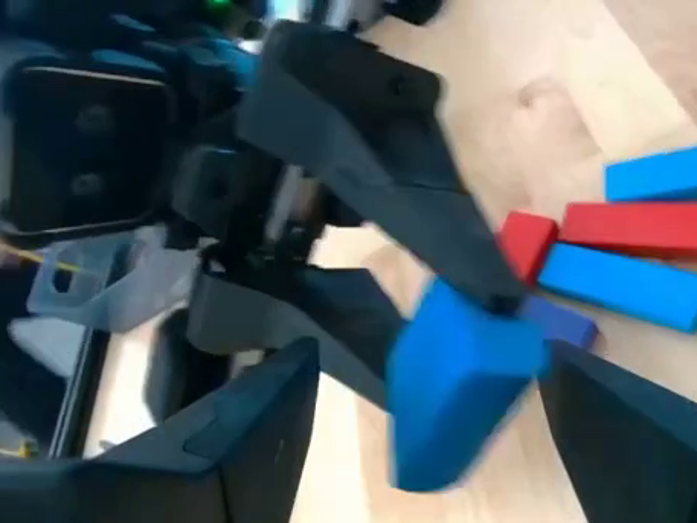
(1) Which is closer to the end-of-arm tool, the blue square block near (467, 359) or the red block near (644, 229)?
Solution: The blue square block
